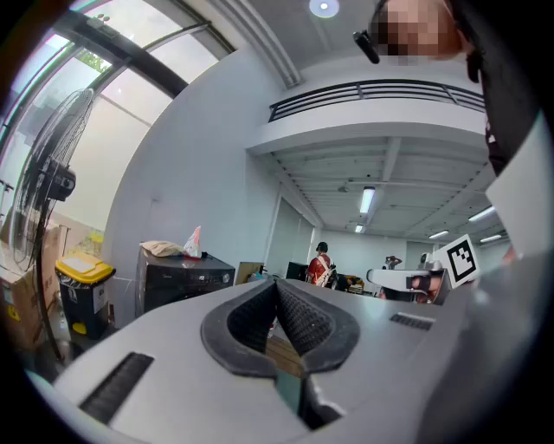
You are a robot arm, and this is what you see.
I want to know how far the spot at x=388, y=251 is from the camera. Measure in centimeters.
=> 420.3 centimeters from the camera.
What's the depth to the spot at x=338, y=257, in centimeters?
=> The spot at x=338, y=257 sits about 499.7 centimeters away.
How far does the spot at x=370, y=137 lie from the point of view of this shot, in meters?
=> About 1.307 meters from the camera.
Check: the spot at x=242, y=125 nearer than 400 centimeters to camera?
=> yes
